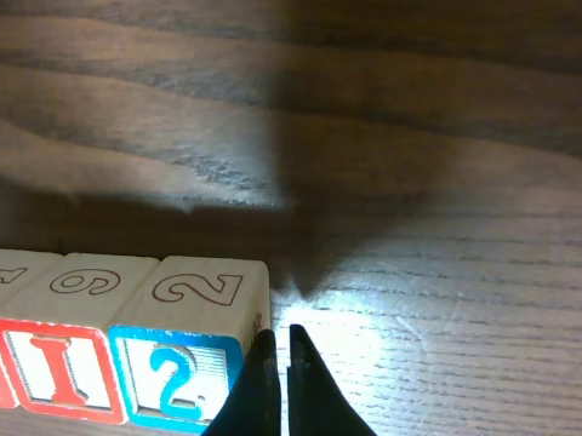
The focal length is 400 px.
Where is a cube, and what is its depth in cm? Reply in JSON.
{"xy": [49, 325], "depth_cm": 8.6}
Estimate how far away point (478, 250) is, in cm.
9.2
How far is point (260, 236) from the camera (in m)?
0.101
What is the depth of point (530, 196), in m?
0.085
